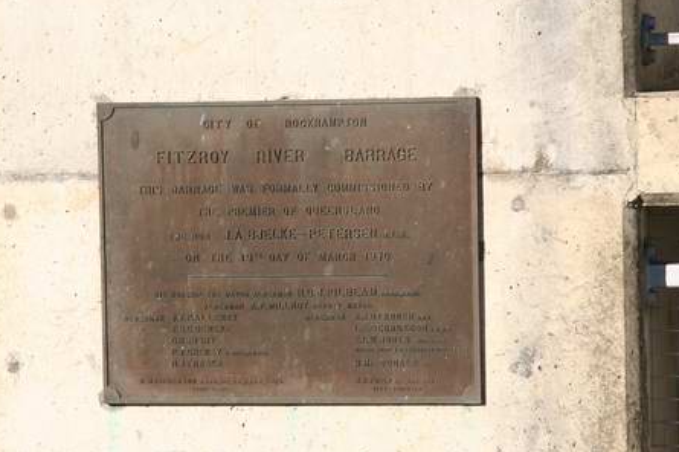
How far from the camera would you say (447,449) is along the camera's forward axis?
5.43m

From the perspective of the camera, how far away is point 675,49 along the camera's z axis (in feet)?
20.0

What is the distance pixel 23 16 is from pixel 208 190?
74cm

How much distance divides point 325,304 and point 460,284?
0.38 m

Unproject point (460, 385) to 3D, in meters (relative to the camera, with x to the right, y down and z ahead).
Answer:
(0.34, 0.45, 5.39)

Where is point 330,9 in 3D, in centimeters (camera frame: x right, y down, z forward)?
(-3, -61, 542)

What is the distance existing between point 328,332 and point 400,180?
0.47 metres

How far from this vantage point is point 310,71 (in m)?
5.42

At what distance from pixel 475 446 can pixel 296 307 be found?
2.10ft

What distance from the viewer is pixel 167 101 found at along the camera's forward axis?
5468mm

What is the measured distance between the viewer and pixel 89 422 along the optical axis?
18.1 feet

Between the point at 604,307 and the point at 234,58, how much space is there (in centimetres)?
126

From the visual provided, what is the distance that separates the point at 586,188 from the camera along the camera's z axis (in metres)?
5.36

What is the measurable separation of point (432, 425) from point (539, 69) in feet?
3.44

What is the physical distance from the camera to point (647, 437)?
5.49 m

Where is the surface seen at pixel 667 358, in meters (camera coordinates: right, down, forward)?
(1.02, 0.41, 5.99)

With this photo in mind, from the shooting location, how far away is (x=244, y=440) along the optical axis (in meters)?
5.48

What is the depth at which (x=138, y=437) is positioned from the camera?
5503mm
